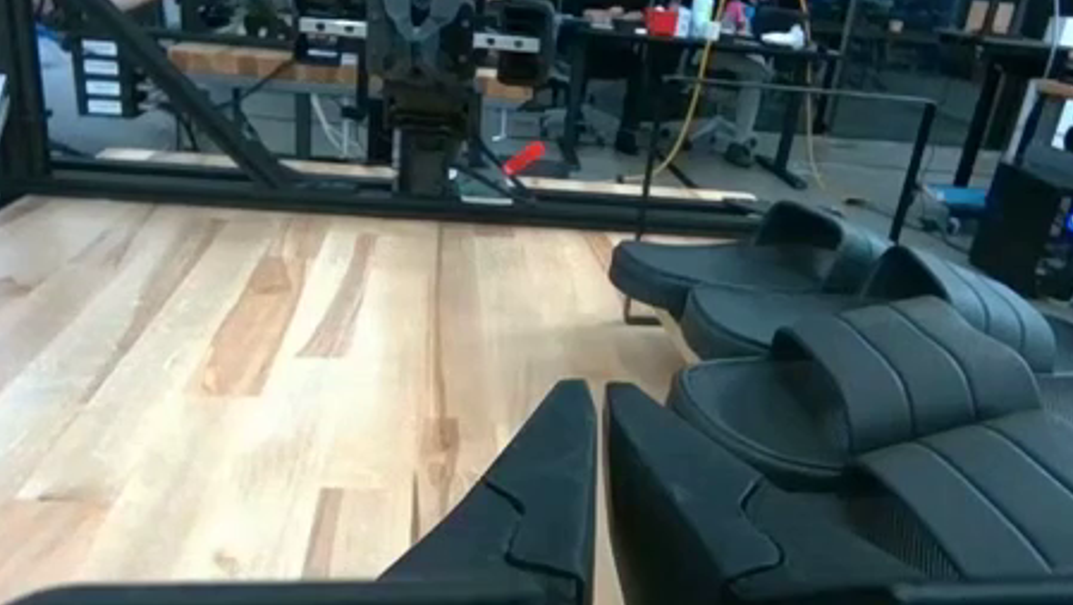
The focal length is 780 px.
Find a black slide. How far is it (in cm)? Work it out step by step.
Position in the image: (813, 252)
Opposite edges: (610, 274), (880, 238)
Size in pixels = √((880 - 610)² + (274 - 238)²) = 272 px
True size ≈ 17.6 cm
Distance from the camera = focal length · true size / size in pixels = 780 · 17.6 / 272 = 50.5 cm
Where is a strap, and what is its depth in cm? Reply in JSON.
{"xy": [918, 379], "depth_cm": 30.5}
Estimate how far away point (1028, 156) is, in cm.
335.0
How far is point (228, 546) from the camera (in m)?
0.329
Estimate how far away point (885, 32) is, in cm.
445.2
